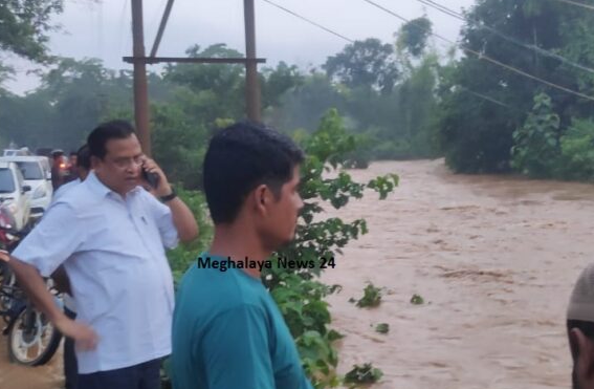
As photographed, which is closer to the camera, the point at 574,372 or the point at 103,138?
the point at 574,372

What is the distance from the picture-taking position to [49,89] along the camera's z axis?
6334 cm

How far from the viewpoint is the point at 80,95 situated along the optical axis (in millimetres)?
58006

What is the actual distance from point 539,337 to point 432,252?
648 centimetres

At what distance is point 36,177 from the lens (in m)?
18.3

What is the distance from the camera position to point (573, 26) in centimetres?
3337

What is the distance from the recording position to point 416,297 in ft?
37.6

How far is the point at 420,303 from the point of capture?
37.4 ft

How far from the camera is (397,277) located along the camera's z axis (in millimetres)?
13566

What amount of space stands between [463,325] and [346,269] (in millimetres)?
4306

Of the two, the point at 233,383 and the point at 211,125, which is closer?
the point at 233,383

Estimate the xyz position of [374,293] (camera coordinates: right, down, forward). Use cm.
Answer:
(106, 135, 1120)

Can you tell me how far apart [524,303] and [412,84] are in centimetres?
4559

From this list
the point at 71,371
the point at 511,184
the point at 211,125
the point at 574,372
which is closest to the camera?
the point at 574,372

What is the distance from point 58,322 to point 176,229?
77 cm

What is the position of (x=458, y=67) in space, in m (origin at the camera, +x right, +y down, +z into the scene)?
(7.23, -5.67, 36.87)

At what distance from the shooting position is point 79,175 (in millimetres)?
5588

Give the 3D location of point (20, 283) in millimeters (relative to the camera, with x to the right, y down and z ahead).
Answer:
(-1043, 337, 3143)

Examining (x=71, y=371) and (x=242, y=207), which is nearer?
(x=242, y=207)

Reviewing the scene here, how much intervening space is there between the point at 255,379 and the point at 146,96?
6.55m

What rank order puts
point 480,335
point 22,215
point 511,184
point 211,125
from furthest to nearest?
point 511,184
point 211,125
point 22,215
point 480,335

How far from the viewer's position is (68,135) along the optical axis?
6046 centimetres

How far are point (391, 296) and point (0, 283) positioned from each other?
5.50 m
